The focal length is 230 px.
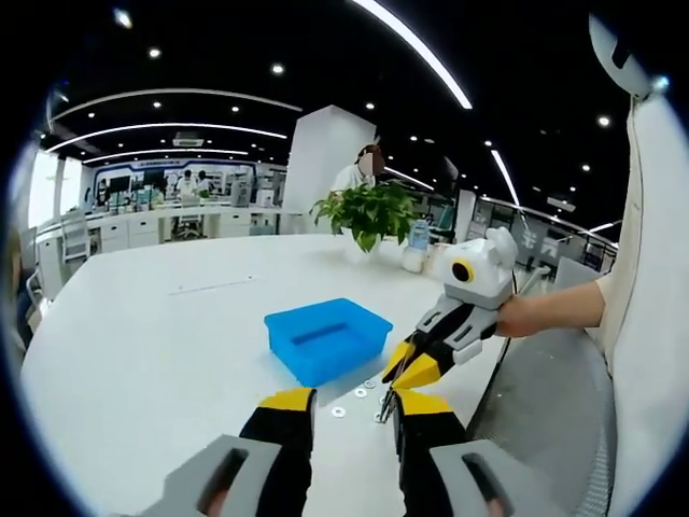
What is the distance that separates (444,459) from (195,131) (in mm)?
6084

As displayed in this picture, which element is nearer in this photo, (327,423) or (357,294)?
(327,423)

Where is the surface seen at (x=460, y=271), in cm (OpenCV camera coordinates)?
(10.7, -0.8, 21.8)

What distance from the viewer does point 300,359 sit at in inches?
9.72

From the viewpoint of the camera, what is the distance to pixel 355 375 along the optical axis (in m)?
0.30

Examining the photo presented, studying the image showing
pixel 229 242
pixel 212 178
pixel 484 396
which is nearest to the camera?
pixel 484 396

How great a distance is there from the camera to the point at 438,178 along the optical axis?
1.80 metres

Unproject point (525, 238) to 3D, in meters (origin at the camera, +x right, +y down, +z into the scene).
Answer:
(4.075, -0.989, 4.317)

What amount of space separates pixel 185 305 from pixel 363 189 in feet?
2.32

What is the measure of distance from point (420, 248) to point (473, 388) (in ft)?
2.08

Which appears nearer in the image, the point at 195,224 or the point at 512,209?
the point at 195,224

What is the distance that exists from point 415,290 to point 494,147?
3.64 metres

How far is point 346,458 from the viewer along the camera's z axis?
176 mm

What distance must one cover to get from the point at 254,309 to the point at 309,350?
0.17 m

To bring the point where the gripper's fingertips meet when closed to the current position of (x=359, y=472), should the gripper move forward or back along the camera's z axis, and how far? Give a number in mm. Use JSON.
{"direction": "forward", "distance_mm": 46}

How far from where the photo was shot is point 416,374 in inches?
7.59

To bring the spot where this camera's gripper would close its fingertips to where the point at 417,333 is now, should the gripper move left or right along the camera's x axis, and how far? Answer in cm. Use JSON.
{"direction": "right", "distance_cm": 6.3}

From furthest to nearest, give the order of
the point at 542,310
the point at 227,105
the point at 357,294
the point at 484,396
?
the point at 227,105 → the point at 357,294 → the point at 484,396 → the point at 542,310

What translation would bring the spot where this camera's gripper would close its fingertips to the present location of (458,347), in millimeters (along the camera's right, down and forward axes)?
(93, 6, 79)

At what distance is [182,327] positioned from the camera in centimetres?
30.7

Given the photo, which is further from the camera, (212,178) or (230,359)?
(212,178)

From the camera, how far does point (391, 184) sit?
2.600ft

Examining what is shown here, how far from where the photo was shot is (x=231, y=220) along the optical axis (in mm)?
2368

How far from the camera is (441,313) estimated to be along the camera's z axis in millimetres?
247

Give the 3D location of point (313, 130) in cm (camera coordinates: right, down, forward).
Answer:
(-65.0, -223.0, 283.3)

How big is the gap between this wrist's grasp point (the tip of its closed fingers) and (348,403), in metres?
0.17

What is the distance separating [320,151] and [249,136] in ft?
9.67
